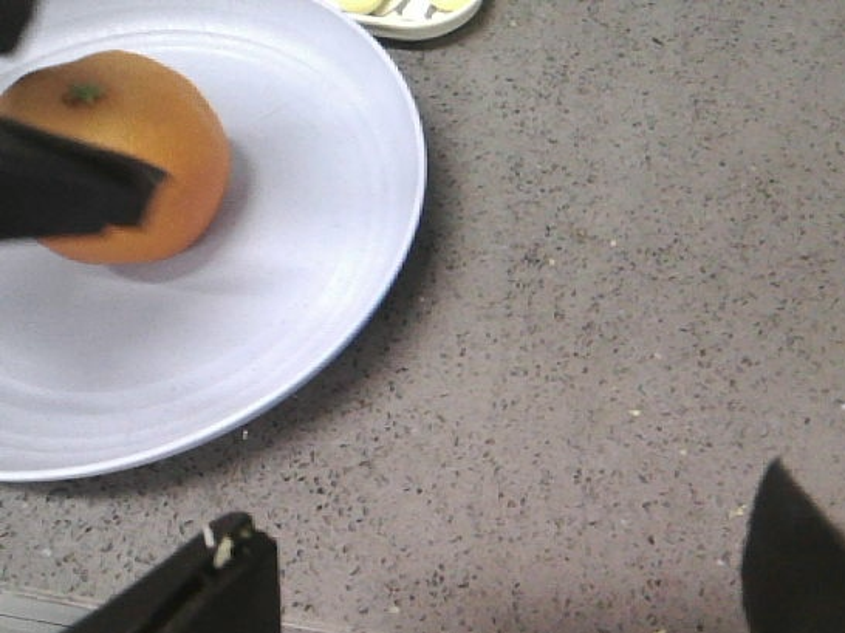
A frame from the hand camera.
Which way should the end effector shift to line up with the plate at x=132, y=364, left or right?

left

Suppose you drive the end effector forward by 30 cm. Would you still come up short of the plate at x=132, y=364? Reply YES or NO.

NO

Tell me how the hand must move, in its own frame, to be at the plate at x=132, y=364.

left 12.9 cm, down 2.6 cm, forward 15.0 cm

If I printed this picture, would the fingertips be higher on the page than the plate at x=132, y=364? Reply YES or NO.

NO

